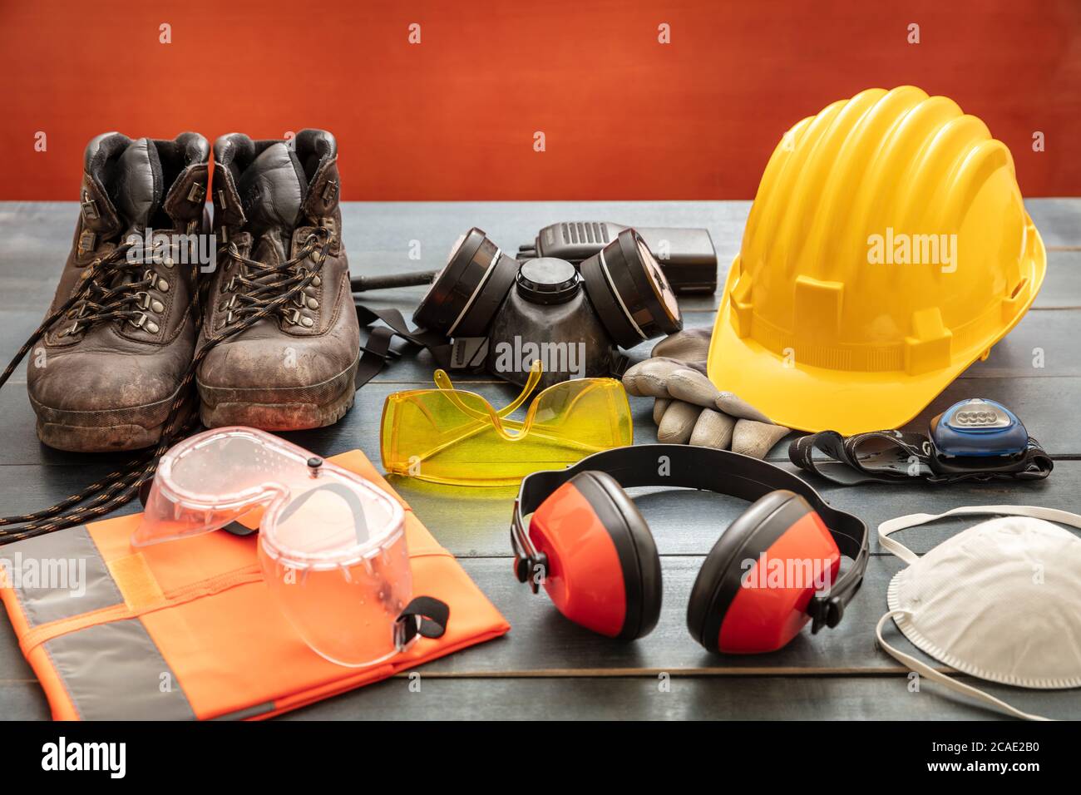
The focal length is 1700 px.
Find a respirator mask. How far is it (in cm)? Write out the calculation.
Location: (547, 308)
Edges: (413, 315), (677, 306)
Apparent size = sqrt((677 - 413)^2 + (315 - 306)^2) = 264 px
True size ≈ 18.0 cm
Depth = focal length * true size / apparent size = 1700 * 18.0 / 264 = 115.9 cm
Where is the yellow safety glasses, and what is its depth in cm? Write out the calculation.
Location: (496, 437)
Edges: (379, 443), (628, 417)
Apparent size = sqrt((628 - 379)^2 + (443 - 417)^2) = 250 px
True size ≈ 15.9 cm
Depth = focal length * true size / apparent size = 1700 * 15.9 / 250 = 108.1 cm
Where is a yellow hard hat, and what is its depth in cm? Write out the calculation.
Location: (874, 264)
Edges: (767, 413), (977, 121)
Apparent size = sqrt((977 - 767)^2 + (413 - 121)^2) = 360 px
True size ≈ 23.2 cm
Depth = focal length * true size / apparent size = 1700 * 23.2 / 360 = 109.6 cm
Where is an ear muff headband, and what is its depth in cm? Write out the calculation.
Location: (698, 477)
Edges: (526, 477), (867, 532)
Apparent size = sqrt((867 - 526)^2 + (532 - 477)^2) = 345 px
True size ≈ 20.5 cm
Depth = focal length * true size / apparent size = 1700 * 20.5 / 345 = 101.0 cm
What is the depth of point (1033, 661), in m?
0.89
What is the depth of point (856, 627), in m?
0.93
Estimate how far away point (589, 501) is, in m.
0.90
